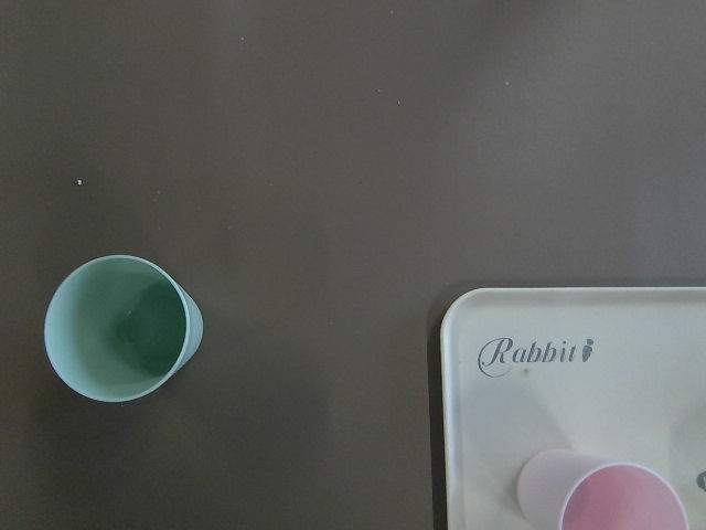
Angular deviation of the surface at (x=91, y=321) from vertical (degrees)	5°
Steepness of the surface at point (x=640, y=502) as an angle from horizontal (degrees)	80°
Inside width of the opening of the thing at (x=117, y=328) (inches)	2.8 inches
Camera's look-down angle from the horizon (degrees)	81°
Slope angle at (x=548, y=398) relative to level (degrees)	0°
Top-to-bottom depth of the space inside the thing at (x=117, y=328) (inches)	3.2 inches
